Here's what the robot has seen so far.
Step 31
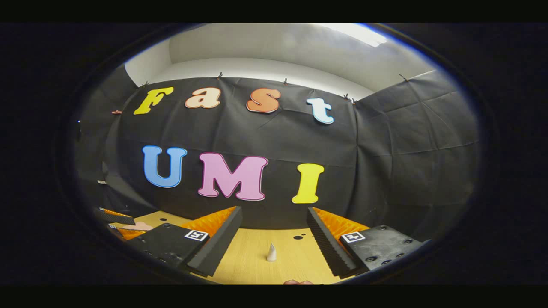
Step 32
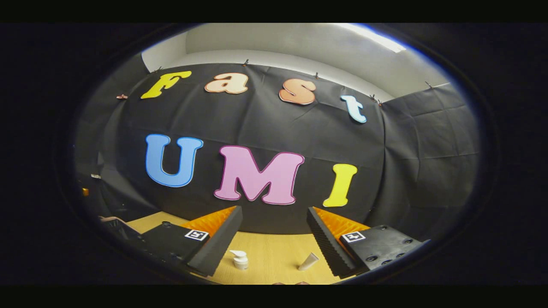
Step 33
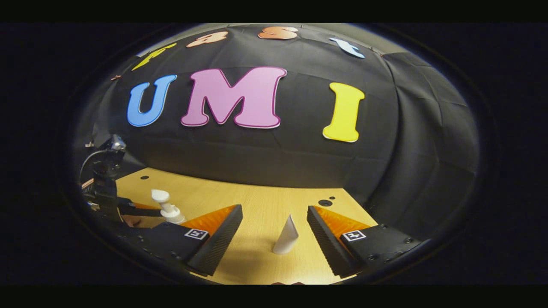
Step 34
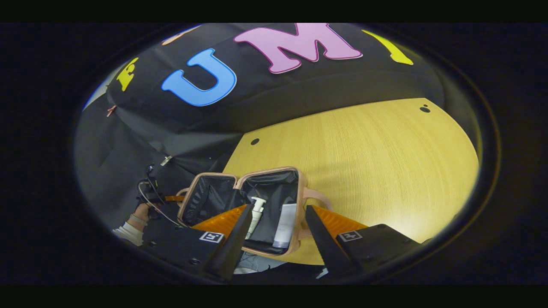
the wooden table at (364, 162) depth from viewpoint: 12.4 inches
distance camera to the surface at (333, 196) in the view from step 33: 20.3 inches
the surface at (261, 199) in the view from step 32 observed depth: 22.6 inches
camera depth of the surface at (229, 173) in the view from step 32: 21.2 inches
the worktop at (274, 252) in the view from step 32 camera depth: 19.8 inches
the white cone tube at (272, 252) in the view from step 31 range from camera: 15.8 inches
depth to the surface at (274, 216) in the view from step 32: 23.5 inches
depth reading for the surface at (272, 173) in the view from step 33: 21.2 inches
